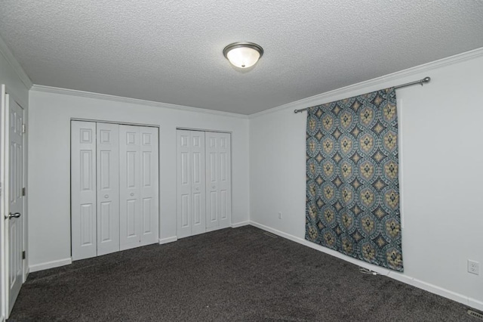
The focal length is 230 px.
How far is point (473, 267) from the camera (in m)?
2.223
